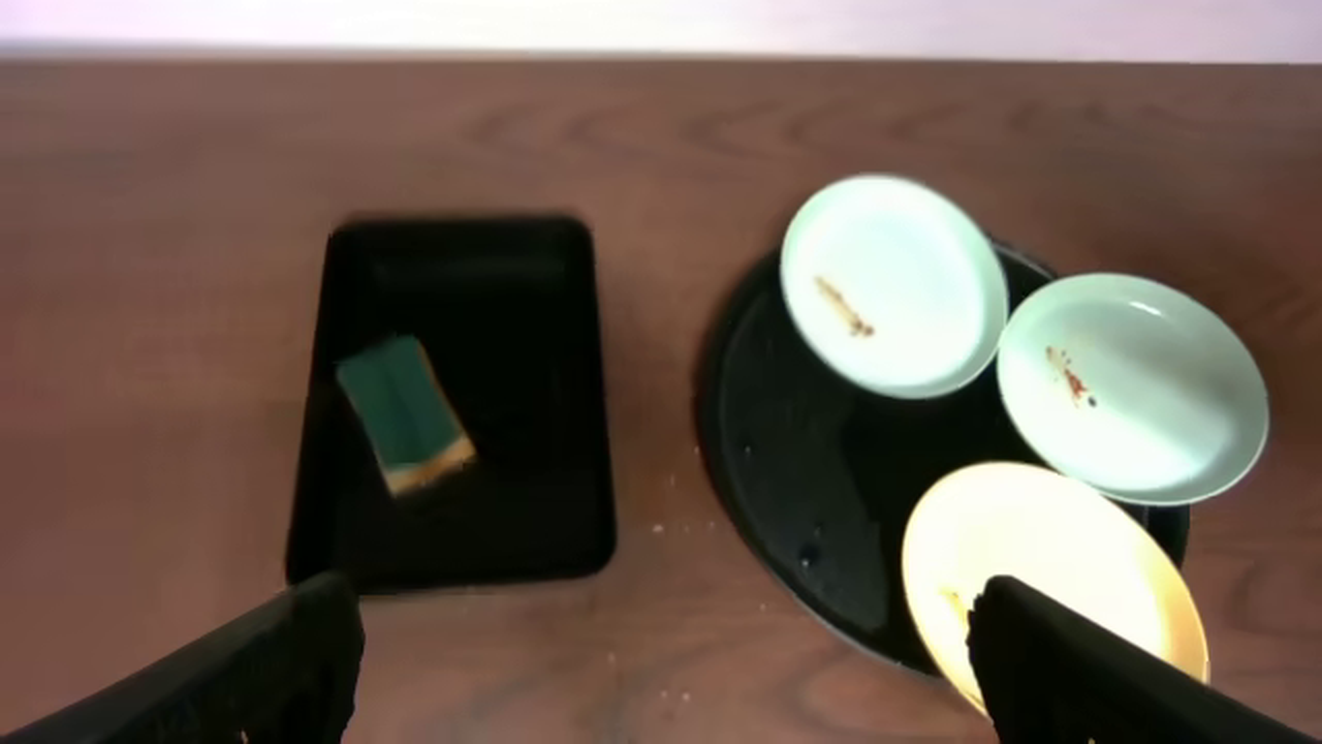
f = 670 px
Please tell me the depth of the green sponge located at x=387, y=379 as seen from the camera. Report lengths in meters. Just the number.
0.438
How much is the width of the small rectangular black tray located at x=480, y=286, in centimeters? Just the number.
19.3
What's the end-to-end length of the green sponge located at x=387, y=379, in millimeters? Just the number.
96
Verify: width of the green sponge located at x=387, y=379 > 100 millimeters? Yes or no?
no
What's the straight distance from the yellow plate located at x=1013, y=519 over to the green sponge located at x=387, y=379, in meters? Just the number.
0.436
